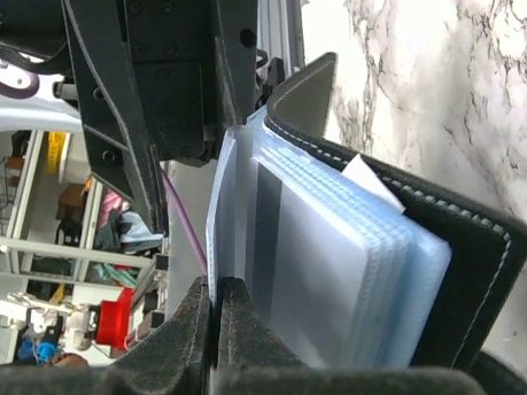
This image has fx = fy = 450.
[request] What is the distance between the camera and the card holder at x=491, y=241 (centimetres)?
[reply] 10
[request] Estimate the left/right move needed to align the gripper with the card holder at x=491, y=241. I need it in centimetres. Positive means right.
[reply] 6
